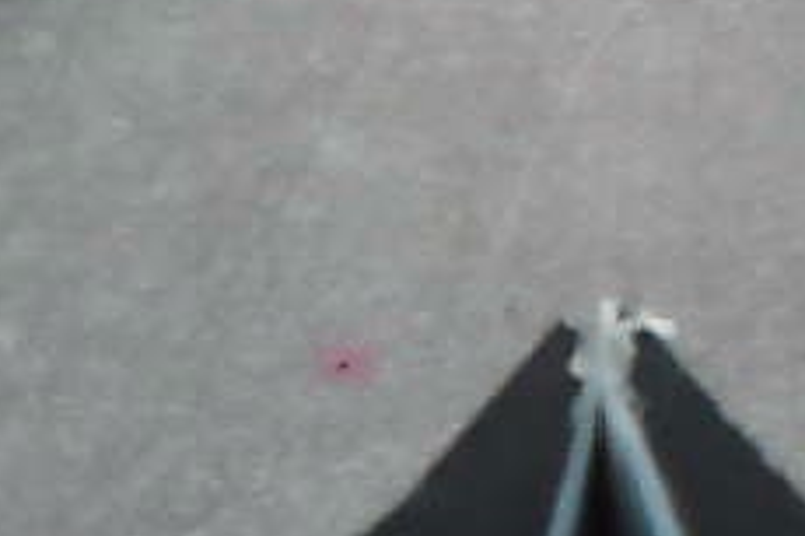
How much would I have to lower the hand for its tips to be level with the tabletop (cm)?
11.6 centimeters
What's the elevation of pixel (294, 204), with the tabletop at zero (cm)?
0.0 centimeters
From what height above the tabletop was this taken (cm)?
21.0 centimeters
